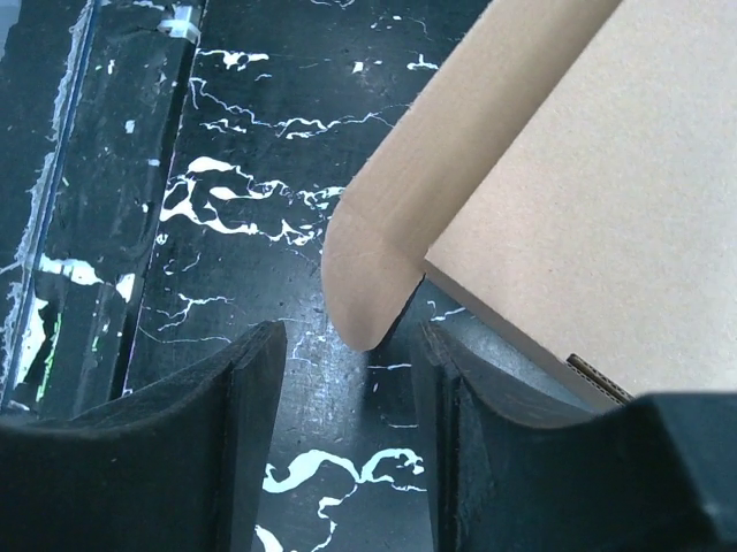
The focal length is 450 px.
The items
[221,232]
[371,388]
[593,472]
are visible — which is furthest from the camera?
[221,232]

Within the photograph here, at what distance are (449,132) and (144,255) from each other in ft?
0.58

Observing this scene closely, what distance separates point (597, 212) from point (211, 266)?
18.6 centimetres

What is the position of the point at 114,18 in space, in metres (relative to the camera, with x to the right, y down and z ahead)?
(-0.155, -0.159, 0.272)

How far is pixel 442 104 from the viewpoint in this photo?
0.657ft

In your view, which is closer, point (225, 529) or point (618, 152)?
point (225, 529)

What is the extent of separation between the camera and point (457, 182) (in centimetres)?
21.5

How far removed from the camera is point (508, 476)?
0.203ft

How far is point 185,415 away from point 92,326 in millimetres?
217

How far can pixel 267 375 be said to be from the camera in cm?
12.5

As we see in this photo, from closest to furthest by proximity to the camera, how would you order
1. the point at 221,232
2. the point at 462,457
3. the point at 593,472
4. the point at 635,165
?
the point at 593,472
the point at 462,457
the point at 635,165
the point at 221,232

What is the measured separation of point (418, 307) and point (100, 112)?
0.22m

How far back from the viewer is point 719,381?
0.14m

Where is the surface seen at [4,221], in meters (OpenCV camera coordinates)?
(-0.214, -0.035, 0.263)

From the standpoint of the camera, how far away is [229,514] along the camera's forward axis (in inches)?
3.68

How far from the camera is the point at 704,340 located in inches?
5.79

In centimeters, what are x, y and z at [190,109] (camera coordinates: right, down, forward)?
(-10.2, -9.7, 25.6)

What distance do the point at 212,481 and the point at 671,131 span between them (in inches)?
6.97

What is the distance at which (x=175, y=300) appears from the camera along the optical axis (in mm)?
244

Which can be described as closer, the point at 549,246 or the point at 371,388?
the point at 549,246

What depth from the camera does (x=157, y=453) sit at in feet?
0.21

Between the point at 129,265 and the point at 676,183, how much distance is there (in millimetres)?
260
